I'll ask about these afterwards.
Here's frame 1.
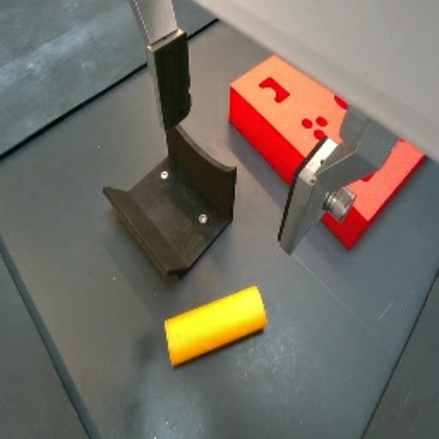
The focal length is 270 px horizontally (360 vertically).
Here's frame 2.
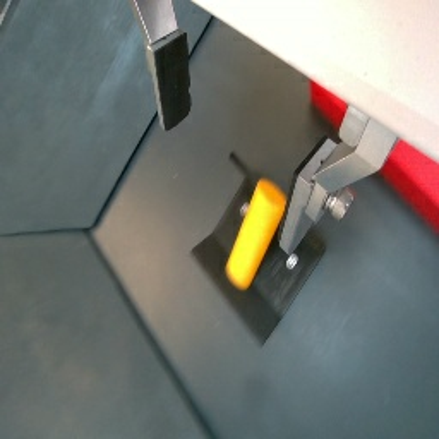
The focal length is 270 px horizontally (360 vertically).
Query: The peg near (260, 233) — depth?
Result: 10.9 inches
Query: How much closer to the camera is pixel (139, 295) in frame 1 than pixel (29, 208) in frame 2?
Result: 4.7 inches
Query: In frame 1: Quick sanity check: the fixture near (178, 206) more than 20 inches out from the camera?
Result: No
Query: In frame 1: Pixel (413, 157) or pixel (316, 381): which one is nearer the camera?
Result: Pixel (316, 381)
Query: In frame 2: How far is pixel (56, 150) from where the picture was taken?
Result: 15.9 inches
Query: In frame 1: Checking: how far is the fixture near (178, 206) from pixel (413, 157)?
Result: 11.6 inches
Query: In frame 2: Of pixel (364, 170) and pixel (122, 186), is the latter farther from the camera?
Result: Yes
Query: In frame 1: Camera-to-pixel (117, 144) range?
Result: 15.8 inches
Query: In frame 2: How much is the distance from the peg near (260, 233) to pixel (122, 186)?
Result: 10.2 inches
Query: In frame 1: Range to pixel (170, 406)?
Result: 9.9 inches
